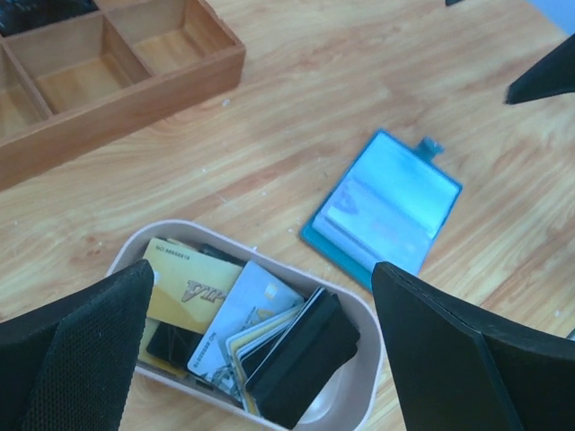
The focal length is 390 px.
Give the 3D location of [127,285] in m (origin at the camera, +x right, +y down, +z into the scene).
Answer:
(-0.051, 0.022, 0.120)

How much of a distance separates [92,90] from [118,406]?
308mm

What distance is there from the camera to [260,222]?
33.1 cm

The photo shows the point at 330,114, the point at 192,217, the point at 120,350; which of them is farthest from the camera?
the point at 330,114

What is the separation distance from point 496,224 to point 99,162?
14.89 inches

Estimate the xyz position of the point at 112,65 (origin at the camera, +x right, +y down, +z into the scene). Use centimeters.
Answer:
(-16.4, -14.1, 35.4)

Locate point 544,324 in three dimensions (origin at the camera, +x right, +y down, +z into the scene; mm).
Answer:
(232, 99, 361)

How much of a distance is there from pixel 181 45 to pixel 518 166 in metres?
0.39

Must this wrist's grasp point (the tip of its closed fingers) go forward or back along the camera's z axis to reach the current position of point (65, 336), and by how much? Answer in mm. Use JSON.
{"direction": "back", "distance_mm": 67}

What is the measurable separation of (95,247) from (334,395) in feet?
0.69

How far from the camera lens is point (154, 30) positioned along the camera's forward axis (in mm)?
376

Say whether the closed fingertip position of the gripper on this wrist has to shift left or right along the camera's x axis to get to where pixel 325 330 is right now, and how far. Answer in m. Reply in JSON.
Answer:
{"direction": "right", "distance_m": 0.036}

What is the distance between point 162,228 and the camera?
0.878 feet

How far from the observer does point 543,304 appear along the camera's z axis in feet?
1.22

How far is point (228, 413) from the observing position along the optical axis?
10.32 inches

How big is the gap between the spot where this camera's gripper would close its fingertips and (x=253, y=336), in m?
0.12

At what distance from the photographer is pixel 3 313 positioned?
250mm

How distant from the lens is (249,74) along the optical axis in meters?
0.40

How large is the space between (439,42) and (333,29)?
0.14 m

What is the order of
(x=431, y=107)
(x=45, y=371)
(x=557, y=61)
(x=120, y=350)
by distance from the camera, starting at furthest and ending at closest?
(x=431, y=107), (x=557, y=61), (x=120, y=350), (x=45, y=371)

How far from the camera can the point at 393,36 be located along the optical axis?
0.48 meters

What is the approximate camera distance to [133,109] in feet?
1.02

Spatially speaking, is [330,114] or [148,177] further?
[330,114]

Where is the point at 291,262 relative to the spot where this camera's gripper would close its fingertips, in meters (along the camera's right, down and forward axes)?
(0.013, 0.019, 0.174)

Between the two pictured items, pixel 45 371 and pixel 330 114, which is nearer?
pixel 45 371

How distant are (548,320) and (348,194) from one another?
0.22m

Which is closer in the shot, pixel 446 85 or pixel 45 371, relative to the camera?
pixel 45 371
